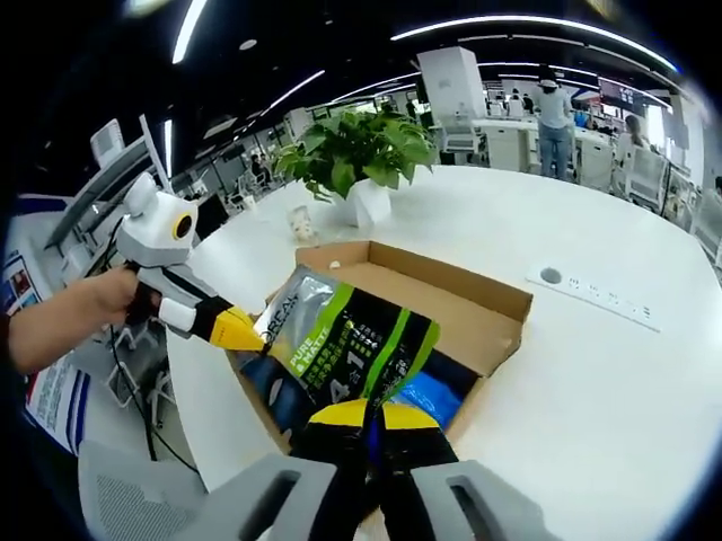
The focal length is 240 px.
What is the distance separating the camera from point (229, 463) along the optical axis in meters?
0.221

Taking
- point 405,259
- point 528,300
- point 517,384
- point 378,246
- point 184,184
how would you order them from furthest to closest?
point 184,184
point 378,246
point 405,259
point 528,300
point 517,384

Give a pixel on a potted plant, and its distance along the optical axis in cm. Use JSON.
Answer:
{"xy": [359, 152], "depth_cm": 46.1}

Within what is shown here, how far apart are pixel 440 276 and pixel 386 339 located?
24.8 centimetres

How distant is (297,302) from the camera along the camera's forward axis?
183 millimetres

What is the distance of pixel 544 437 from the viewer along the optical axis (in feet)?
0.540

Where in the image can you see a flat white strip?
(592,295)

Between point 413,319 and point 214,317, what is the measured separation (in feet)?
0.493

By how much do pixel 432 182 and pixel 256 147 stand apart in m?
6.321

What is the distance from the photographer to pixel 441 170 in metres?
0.851

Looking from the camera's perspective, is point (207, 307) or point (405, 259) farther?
point (405, 259)

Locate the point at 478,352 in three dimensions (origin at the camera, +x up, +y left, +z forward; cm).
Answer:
(-5.7, -9.7, 19.8)

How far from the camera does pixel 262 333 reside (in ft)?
0.637

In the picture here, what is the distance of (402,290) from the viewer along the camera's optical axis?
0.345 m

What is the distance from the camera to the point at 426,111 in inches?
164.15

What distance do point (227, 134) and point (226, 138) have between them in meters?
0.098

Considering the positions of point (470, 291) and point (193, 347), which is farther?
point (193, 347)

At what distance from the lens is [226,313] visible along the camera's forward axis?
0.172 m

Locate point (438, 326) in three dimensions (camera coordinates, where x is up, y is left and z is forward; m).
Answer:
(-0.018, -0.032, 0.111)
